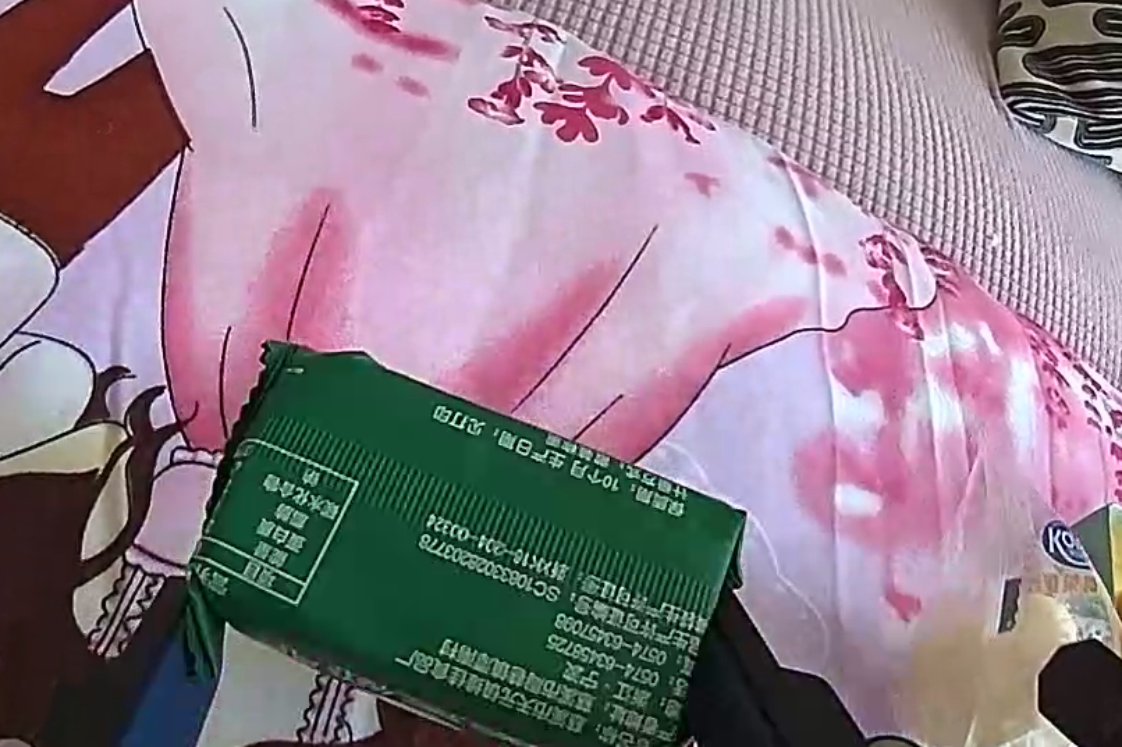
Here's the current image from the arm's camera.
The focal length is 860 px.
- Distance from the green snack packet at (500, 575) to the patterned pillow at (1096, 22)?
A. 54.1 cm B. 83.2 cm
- A
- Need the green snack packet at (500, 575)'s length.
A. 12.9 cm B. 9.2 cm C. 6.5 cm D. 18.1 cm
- C
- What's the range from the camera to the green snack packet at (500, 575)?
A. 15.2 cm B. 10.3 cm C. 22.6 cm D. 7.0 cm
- B
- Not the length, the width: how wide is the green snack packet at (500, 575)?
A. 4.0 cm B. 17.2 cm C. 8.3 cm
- A
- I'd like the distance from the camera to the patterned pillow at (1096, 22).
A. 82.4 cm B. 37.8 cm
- B
